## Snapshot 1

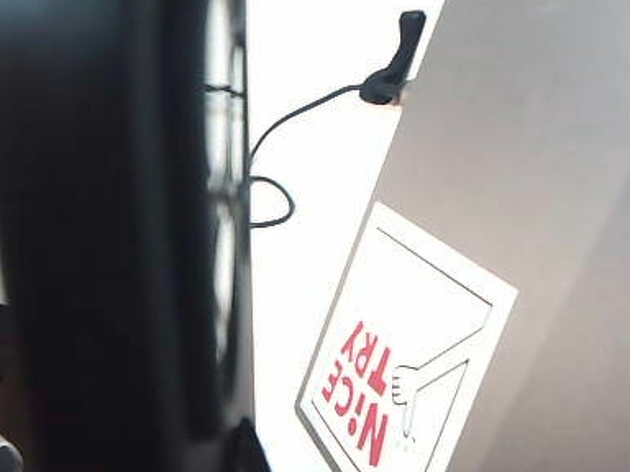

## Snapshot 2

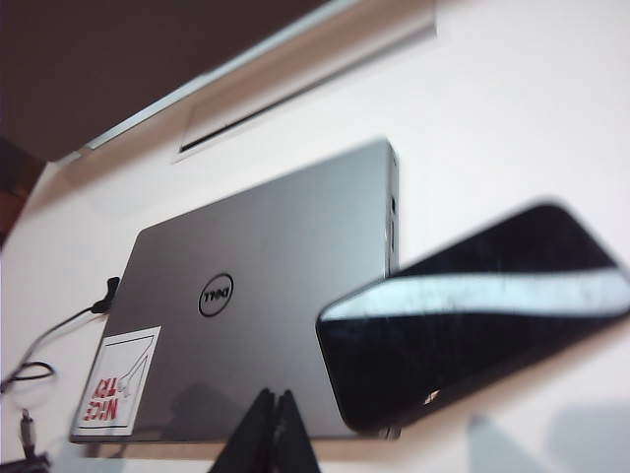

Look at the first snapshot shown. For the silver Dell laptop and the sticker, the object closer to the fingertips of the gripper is the silver Dell laptop.
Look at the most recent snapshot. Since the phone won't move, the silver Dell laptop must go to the right in the image to meet it.
